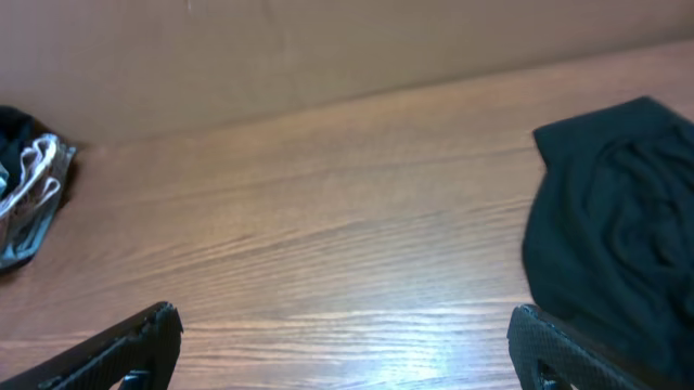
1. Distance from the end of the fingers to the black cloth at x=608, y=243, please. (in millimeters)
399 mm
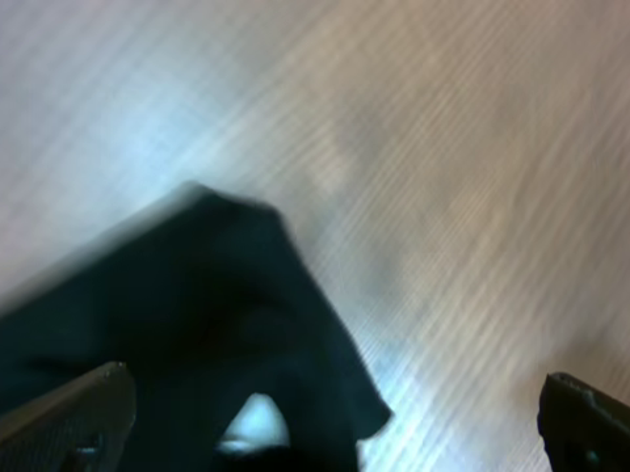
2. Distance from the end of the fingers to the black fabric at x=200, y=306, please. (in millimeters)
162 mm
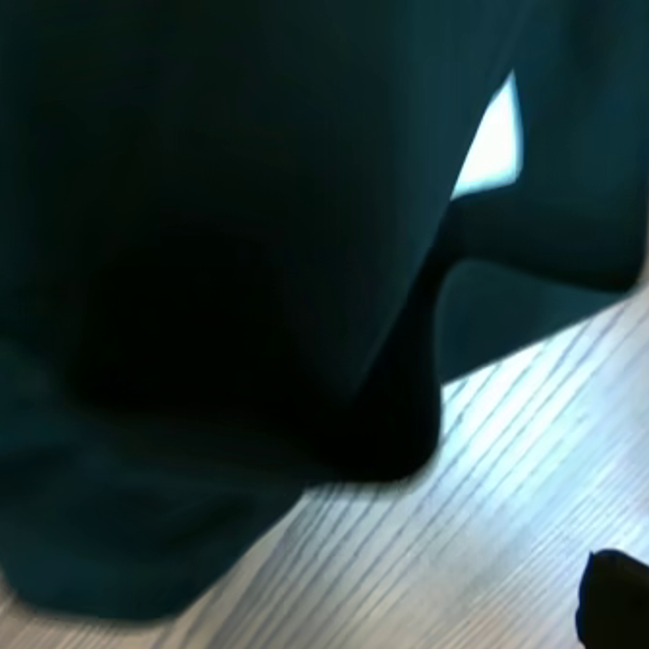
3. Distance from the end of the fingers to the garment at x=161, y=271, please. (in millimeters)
130 mm
